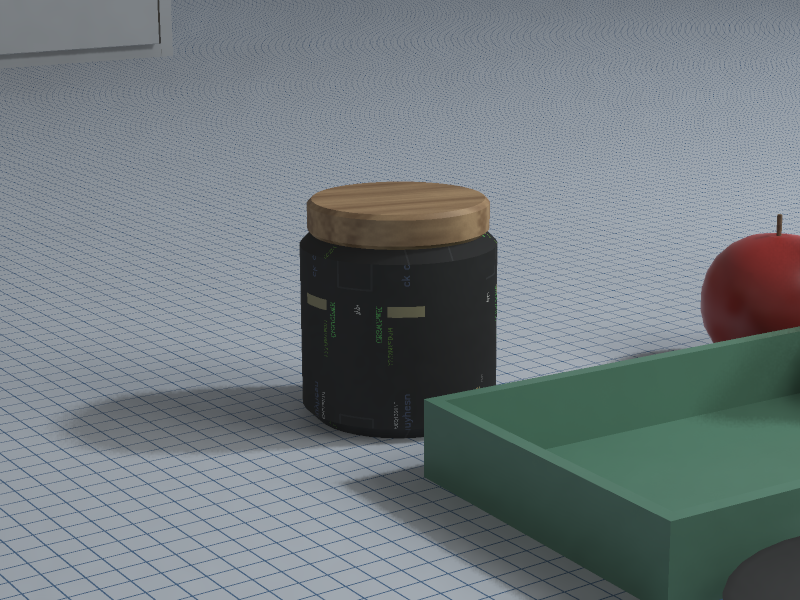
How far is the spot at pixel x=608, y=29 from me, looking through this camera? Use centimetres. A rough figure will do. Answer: Approx. 251 centimeters
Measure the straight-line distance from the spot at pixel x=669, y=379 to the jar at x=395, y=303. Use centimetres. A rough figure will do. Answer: Approx. 13 centimeters
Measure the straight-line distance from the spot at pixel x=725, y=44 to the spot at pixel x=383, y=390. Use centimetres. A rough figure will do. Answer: Approx. 170 centimeters
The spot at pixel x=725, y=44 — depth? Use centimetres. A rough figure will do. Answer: Approx. 229 centimeters
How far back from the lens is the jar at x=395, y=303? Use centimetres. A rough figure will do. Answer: Approx. 69 centimeters
